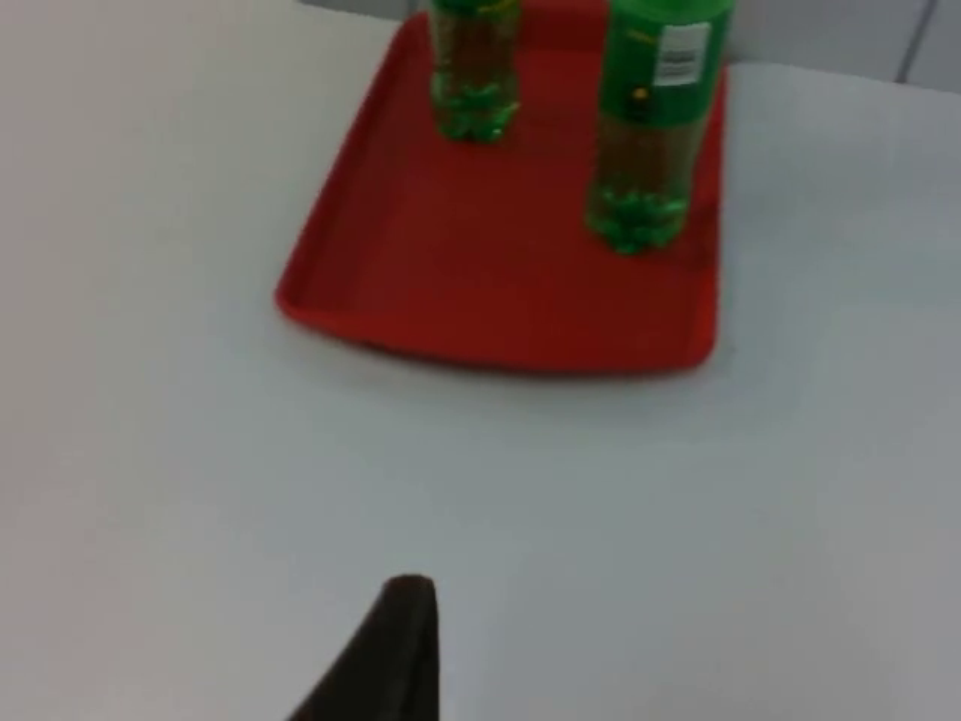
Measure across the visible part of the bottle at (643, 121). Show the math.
Real span ~ 5.8 cm
Edges: (599, 115), (703, 130)
Span in pixels = sqrt((703 - 599)**2 + (130 - 115)**2) = 105 px
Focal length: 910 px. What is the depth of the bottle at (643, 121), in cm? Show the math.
Depth = focal length * real span / span in pixels = 910 * 5.8 / 105 = 50.3 cm
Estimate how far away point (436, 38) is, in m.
0.60
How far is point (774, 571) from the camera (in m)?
0.43
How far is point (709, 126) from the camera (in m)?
0.65
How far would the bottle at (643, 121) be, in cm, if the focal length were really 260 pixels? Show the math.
Depth = focal length * real span / span in pixels = 260 * 5.8 / 105 = 14.4 cm
